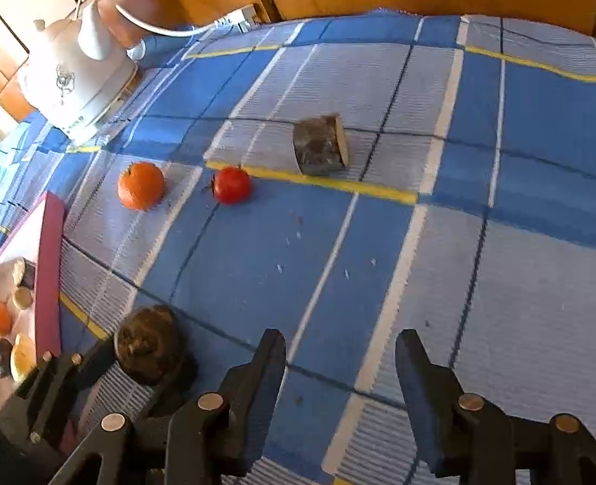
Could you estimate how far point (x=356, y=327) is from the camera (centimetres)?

16.2 cm.

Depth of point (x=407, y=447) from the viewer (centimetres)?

12.6 cm.

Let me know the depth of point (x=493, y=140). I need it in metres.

0.177 m.

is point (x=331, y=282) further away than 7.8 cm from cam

Yes.

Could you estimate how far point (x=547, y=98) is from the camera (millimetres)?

175 mm.

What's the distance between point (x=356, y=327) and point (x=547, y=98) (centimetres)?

20.9 cm.

